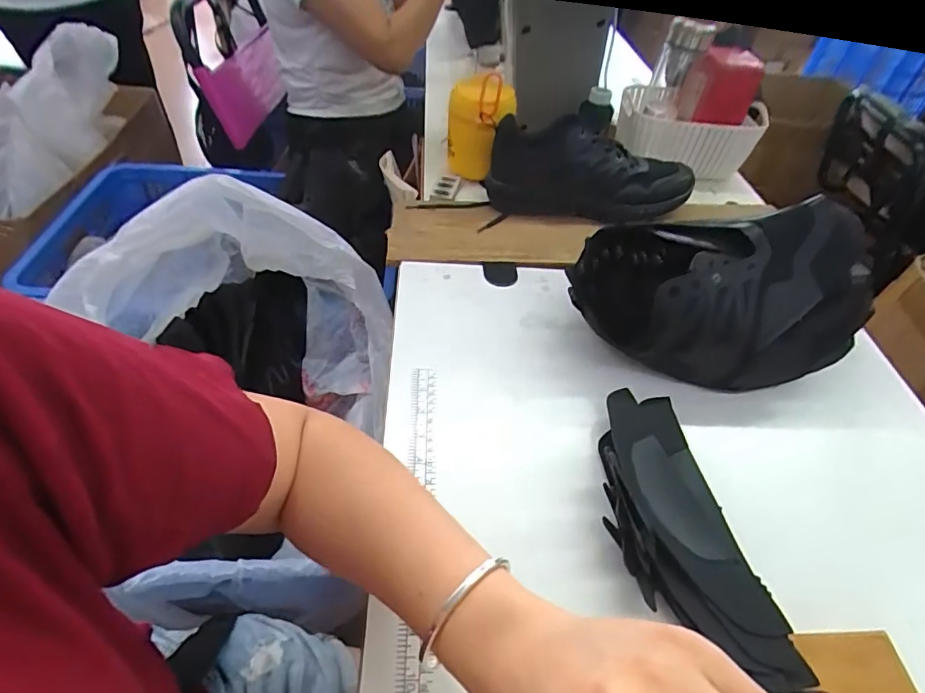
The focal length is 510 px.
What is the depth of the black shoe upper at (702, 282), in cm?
48.8
